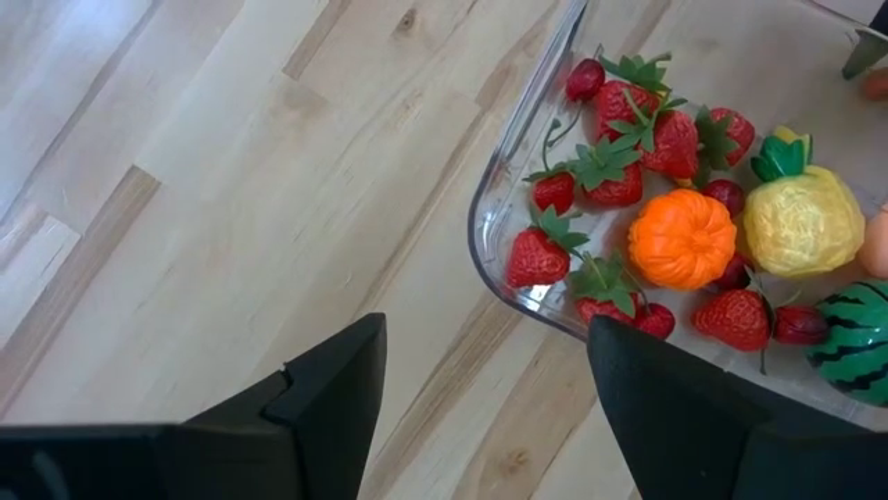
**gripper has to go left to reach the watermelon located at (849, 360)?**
No.

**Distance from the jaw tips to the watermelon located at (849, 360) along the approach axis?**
8.2 centimetres.

